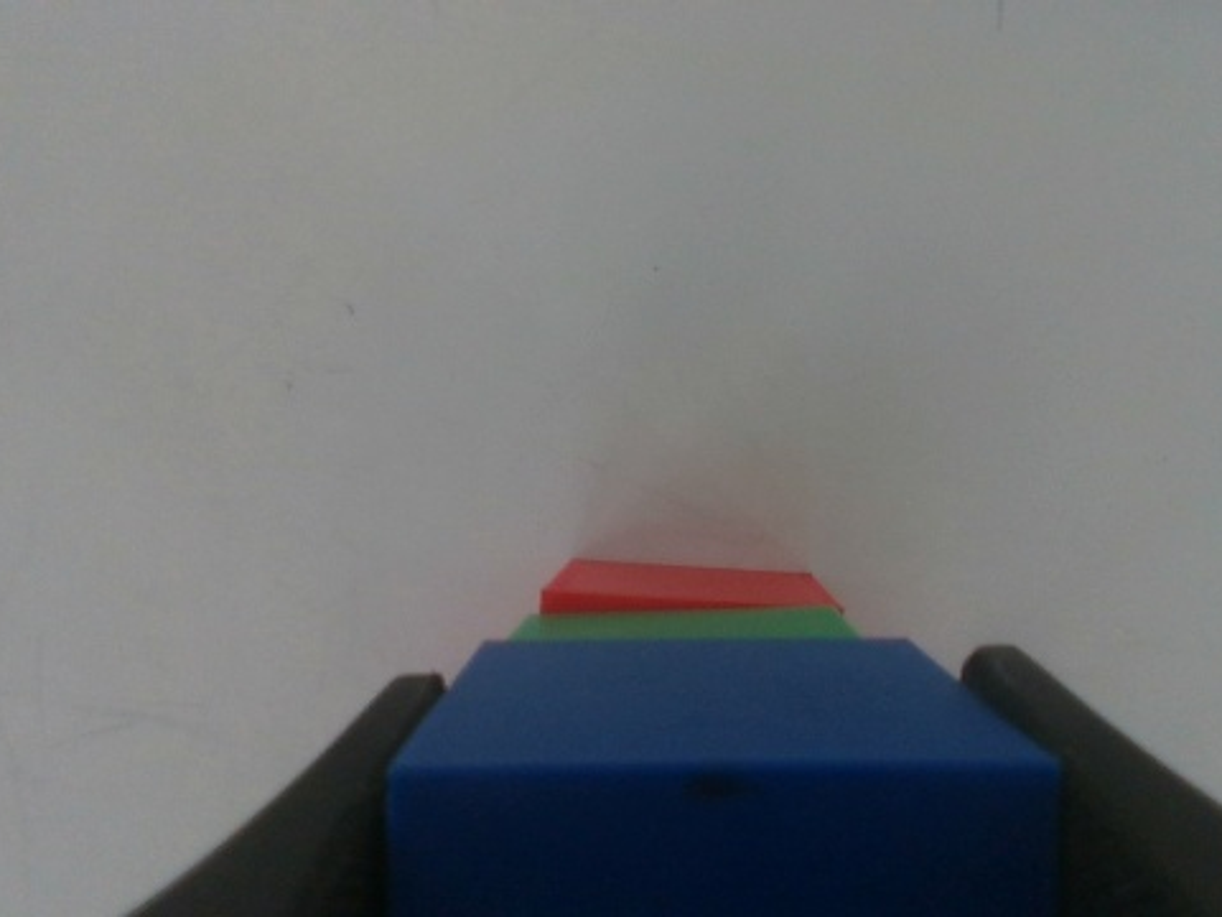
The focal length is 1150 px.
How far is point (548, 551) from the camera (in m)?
0.238
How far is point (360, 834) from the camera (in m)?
0.087
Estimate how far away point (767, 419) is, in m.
0.243
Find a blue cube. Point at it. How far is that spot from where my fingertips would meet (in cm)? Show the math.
Where the fingertips would meet: at (719, 759), depth ≈ 11.9 cm
Blue cube: at (668, 775), depth ≈ 9.9 cm
Ahead = object depth - fingertip depth = 9.9 - 11.9 = -2.0 cm
Right of the fingertips ≈ -0.5 cm
Down from the fingertips ≈ -0.4 cm
Straight-line distance = sqrt(ahead^2 + right^2 + down^2) = sqrt((-2.0)^2 + (-0.5)^2 + (-0.4)^2) = 2.1 cm
